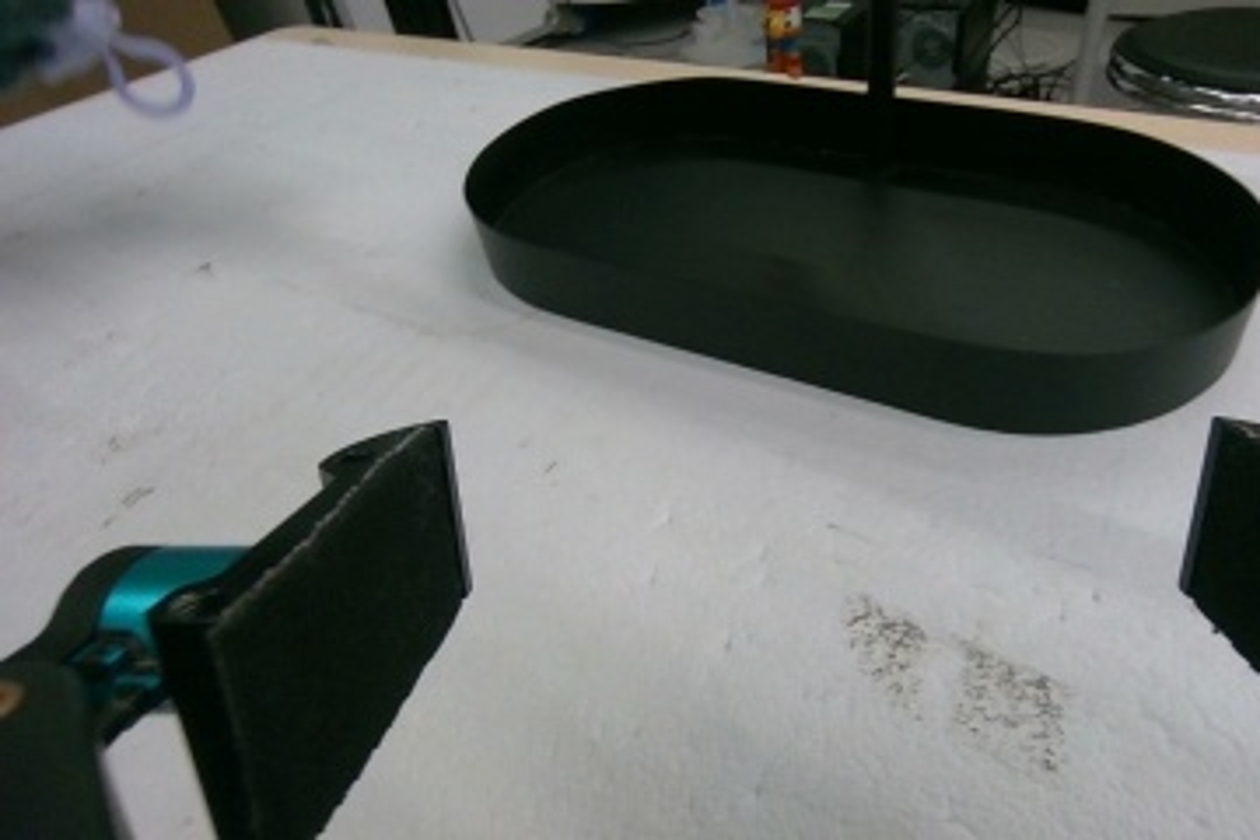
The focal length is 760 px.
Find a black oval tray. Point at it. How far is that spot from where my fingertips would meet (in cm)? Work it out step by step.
Where the fingertips would meet: at (801, 463), depth ≈ 11.2 cm
Black oval tray: at (985, 267), depth ≈ 28.0 cm
Ahead = object depth - fingertip depth = 28.0 - 11.2 = 16.8 cm
Right of the fingertips ≈ 8.1 cm
Down from the fingertips ≈ -6.2 cm
Total distance = √(ahead² + right² + down²) = √(16.8² + 8.1² + (-6.2)²) = 19.7 cm
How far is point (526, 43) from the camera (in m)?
2.347
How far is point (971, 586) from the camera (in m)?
0.184
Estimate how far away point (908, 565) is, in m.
0.189
